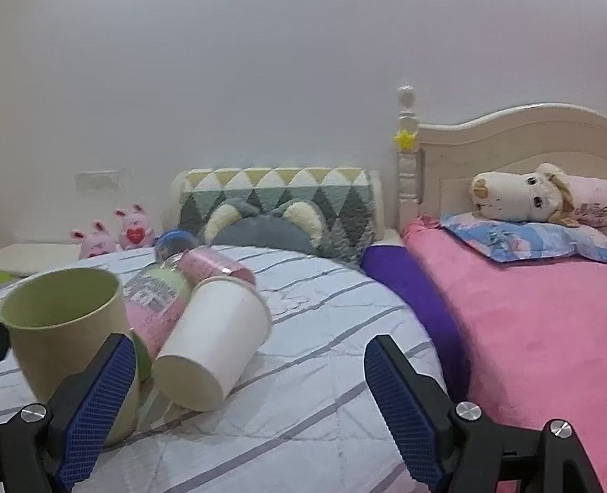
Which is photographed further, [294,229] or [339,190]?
[339,190]

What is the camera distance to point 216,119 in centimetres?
127.9

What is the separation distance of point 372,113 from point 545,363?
101.6cm

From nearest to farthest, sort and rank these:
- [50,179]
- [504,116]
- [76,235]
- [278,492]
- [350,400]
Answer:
[278,492] < [350,400] < [76,235] < [504,116] < [50,179]

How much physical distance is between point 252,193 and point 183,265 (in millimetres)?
842

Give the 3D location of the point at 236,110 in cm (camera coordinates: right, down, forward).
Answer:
(-23.9, -50.6, 126.6)

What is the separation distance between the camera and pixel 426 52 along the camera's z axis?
1155 millimetres

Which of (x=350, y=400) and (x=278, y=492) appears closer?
(x=278, y=492)

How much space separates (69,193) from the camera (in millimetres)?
1407

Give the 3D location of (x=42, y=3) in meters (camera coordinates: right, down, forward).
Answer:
(-1.217, -1.214, 1.126)

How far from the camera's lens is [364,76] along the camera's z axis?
1.20 metres

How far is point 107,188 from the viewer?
4.563ft

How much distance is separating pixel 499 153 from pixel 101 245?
136.5 centimetres

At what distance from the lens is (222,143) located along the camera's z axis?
4.288 feet

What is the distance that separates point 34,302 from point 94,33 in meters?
1.56

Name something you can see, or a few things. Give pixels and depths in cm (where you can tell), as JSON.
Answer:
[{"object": "pink bed", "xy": [577, 331]}, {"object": "white cup", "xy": [217, 343], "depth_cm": 22.3}]

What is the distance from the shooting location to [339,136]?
4.179ft

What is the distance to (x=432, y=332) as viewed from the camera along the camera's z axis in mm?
648
